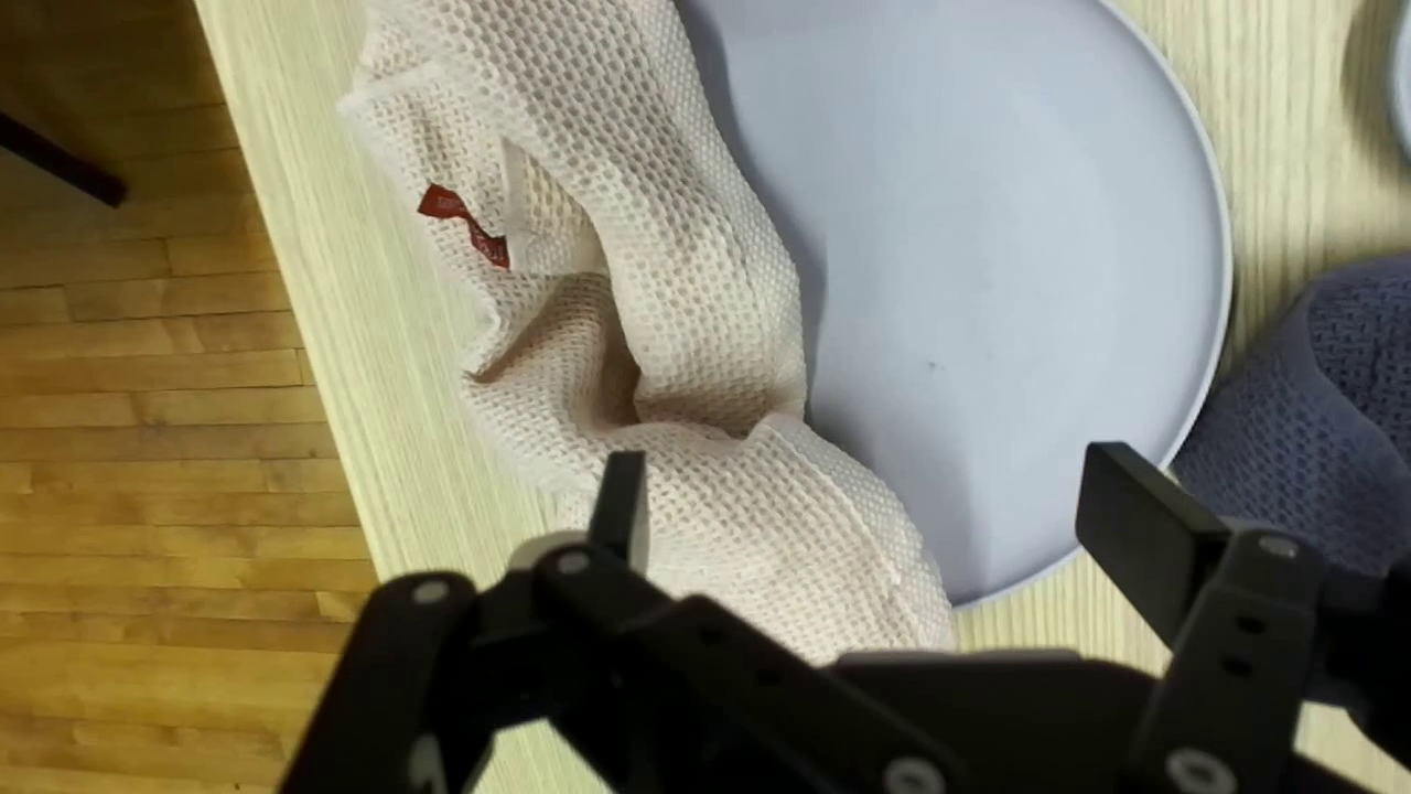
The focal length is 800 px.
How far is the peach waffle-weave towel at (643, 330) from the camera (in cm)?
28.4
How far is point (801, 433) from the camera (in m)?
0.279
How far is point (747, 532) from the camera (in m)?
0.257
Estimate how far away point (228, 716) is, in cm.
145.1
